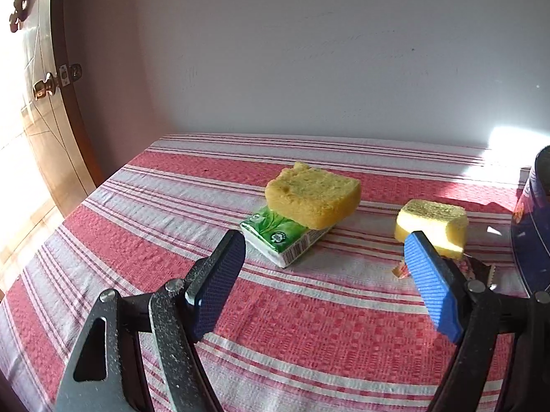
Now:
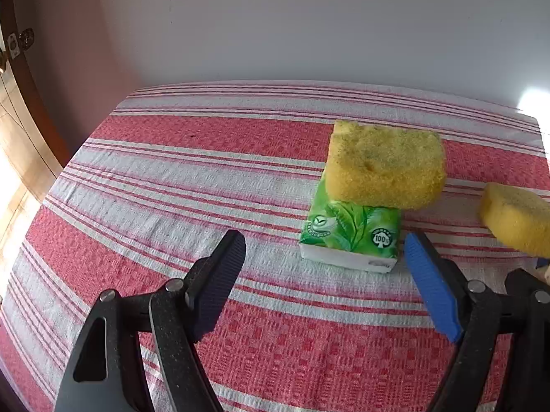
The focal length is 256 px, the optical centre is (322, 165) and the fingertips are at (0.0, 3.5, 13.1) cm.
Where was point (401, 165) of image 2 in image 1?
[307, 192]
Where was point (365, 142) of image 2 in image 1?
[299, 176]
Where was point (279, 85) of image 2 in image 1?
[275, 138]
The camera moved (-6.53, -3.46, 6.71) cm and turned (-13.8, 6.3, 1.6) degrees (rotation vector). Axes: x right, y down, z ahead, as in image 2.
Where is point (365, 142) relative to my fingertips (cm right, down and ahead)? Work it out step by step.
Same point in image 1: (299, 176)
Lens distortion: small
Corrected for the turn = (299, 176) rotated by (13.8, -6.3, -1.6) degrees = (269, 114)
Parallax in x = 269 - 365 = -96 px
Pixels from centre = 269 - 322 = -53 px
Depth = (focal length * move right - pixels from centre * move ahead) / parallax = (256 * (-6.53) - (-53) * 6.71) / (-96) = (-1671.68 - (-355.63)) / (-96) = -1316.05 / (-96) = 13.7 cm
Right of the camera = (x - centre x) * depth / focal length = (365 - 322) * 13.7 / 256 = 2.3 cm
Down from the camera = (y - centre y) * depth / focal length = (142 - 165) * 13.7 / 256 = -1.2 cm
From the fingertips = (right, down, depth) - fingertips = (2.3, -1.2, 13.7) - (0.0, 3.5, 13.1) = (2.3, -4.7, 0.6) cm
Between the fingers? no
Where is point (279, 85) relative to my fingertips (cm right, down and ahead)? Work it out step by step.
Same point in image 1: (275, 138)
Lens distortion: small
Corrected for the turn = (275, 138) rotated by (13.8, -6.3, -1.6) degrees = (240, 73)
Parallax in x = 240 - 279 = -39 px
Pixels from centre = 240 - 322 = -82 px
Depth = (focal length * move right - pixels from centre * move ahead) / parallax = (256 * (-6.53) - (-82) * 6.71) / (-39) = (-1671.68 - (-550.22)) / (-39) = -1121.46 / (-39) = 28.8 cm
Right of the camera ≈ -5.0 cm
Down from the camera ≈ -9.5 cm
From the fingertips = (right, down, depth) - fingertips = (-5.0, -9.5, 28.8) - (0.0, 3.5, 13.1) = (-5.0, -13.0, 15.7) cm
Between the fingers? no
